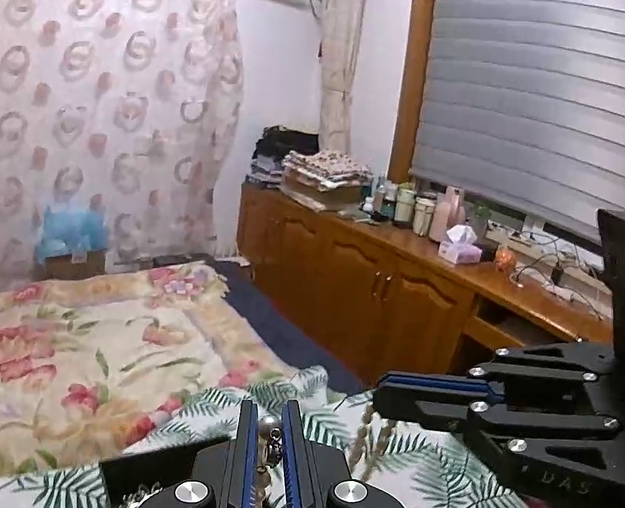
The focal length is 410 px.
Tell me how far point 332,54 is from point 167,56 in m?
0.89

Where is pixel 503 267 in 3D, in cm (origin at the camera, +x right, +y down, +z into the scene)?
(74.6, 3.0, 145.9)

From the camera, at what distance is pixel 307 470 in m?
0.09

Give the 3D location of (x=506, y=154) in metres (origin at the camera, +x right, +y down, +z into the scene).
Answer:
(0.861, -0.462, 1.623)

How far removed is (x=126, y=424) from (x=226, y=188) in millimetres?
1756

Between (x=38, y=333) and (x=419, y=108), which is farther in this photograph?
(x=419, y=108)

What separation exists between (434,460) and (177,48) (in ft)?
6.92

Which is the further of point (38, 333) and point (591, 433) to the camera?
point (38, 333)

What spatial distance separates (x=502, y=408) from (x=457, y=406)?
0.02m

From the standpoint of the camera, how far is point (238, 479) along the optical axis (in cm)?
8.0

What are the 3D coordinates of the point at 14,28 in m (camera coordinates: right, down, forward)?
(-1.317, -1.131, 1.289)

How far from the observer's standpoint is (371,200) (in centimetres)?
197.5

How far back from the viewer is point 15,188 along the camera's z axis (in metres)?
1.55

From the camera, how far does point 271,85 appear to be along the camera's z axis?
2.24m

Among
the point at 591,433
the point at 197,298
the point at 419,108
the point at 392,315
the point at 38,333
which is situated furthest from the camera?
the point at 419,108

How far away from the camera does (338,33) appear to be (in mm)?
2037

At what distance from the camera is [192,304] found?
130.1 cm

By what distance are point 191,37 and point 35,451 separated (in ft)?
6.58

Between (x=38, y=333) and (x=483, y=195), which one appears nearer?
(x=38, y=333)

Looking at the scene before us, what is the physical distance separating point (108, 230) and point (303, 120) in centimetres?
132.1

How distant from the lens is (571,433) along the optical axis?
0.13m

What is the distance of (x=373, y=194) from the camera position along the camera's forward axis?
6.612 ft

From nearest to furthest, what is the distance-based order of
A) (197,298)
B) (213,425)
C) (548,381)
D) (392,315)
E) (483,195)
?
(548,381) → (213,425) → (197,298) → (392,315) → (483,195)
